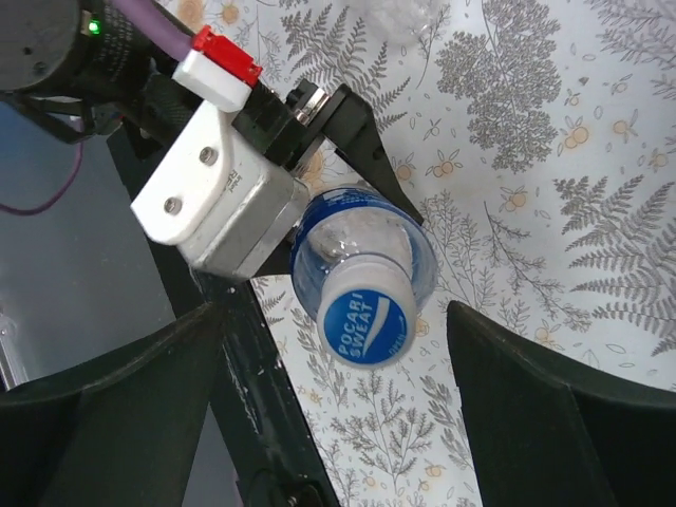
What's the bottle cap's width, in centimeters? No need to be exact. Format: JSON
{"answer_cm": 3}
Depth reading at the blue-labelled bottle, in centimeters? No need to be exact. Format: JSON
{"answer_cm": 13}
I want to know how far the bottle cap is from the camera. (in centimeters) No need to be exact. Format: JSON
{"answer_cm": 12}
